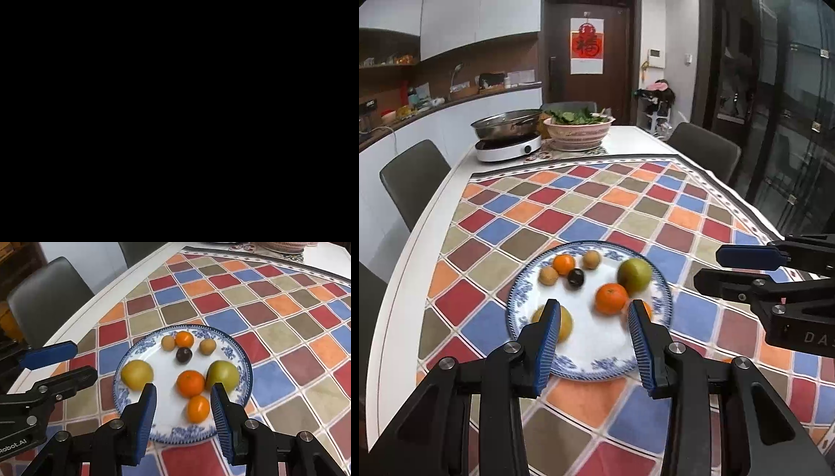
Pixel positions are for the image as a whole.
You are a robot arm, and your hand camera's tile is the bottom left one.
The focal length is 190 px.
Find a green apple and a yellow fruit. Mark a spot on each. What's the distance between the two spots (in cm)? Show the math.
Green apple: at (221, 375), depth: about 24.0 cm
Yellow fruit: at (136, 374), depth: about 26.3 cm
Gap in the image plane: about 11.7 cm
Depth gap = 26.3 - 24.0 = 2.3 cm
Total distance = sqrt(gap in the image plane^2 + depth gap^2) = sqrt(11.7^2 + 2.3^2) = 11.9 cm
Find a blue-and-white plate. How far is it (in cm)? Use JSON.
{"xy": [239, 353], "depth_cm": 30.0}
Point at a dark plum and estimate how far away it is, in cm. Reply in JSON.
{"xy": [184, 354], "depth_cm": 30.5}
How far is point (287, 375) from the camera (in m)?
0.27
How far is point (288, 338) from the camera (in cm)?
32.0
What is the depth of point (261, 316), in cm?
37.1
